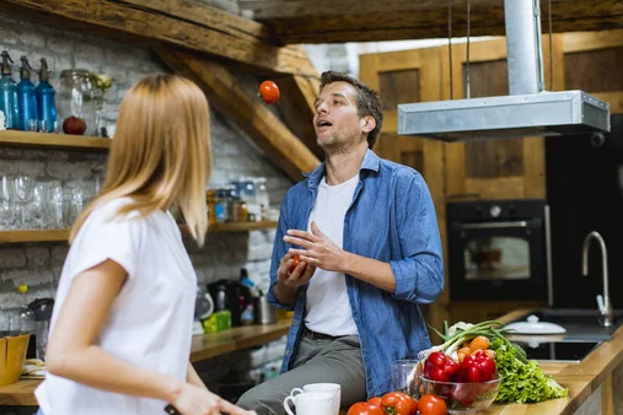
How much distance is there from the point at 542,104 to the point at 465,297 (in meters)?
3.81

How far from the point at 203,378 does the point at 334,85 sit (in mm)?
3179

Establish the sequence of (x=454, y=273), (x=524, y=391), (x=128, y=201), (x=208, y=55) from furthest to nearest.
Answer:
(x=454, y=273) → (x=208, y=55) → (x=524, y=391) → (x=128, y=201)

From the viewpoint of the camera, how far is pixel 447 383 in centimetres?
285

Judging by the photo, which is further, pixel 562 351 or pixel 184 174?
pixel 562 351

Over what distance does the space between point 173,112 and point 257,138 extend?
4666 millimetres

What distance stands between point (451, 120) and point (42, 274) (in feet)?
7.83

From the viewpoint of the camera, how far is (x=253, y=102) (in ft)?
21.3

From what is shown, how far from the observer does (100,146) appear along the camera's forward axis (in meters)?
4.93

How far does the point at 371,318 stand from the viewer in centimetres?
336

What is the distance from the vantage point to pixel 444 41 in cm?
780

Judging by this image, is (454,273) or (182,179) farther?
(454,273)

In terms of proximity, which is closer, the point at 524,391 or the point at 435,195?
the point at 524,391

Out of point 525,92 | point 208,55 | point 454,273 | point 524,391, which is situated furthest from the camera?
point 454,273

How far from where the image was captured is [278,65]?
653cm

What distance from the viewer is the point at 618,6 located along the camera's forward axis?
5.57m

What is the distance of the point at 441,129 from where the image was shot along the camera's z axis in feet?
12.0

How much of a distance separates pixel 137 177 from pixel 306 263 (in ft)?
4.32

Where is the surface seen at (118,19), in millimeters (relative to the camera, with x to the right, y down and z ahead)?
(-1016, -993, 5039)

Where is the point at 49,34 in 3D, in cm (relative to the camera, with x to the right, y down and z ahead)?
(-136, -90, 498)

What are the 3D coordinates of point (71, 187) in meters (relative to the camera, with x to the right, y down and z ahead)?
(-1.29, -0.11, 5.14)

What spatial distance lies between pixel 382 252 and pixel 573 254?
3.61m

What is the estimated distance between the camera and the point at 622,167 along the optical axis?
651 cm
